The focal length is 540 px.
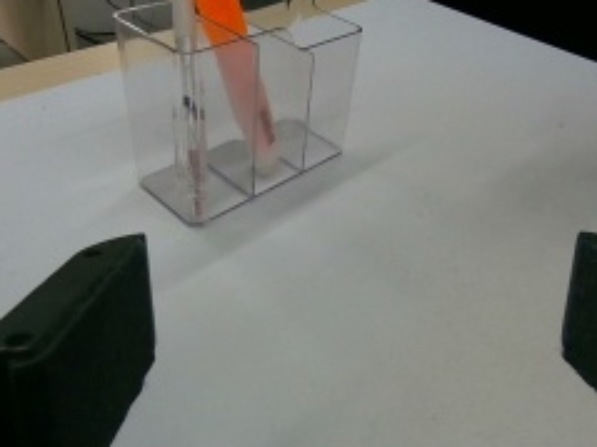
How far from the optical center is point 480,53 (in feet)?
1.756

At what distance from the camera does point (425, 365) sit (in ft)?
0.795

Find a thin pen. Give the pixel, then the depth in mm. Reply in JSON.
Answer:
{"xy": [181, 63], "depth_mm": 242}

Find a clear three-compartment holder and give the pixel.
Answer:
(288,76)

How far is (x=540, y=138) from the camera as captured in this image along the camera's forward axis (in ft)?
1.345

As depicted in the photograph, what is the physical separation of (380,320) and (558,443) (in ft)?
0.297

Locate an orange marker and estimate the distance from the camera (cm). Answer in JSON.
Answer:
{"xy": [233, 48], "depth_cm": 25.2}

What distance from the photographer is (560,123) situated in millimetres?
431

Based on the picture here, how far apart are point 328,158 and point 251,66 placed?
11.2cm

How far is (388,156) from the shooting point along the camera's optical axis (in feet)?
1.234

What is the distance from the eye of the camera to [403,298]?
0.897 feet

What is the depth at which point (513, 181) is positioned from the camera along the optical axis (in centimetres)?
36.3

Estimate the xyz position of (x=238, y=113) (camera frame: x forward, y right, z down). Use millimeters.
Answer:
(277, -30, -56)

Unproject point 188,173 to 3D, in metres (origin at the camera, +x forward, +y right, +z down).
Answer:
(0.283, -0.057, -0.026)

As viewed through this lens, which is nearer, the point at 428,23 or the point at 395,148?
the point at 395,148

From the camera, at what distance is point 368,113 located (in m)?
0.421

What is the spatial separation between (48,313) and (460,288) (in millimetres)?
241

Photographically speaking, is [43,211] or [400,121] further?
[400,121]

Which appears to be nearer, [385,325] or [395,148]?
[385,325]

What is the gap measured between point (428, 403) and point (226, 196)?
154 millimetres
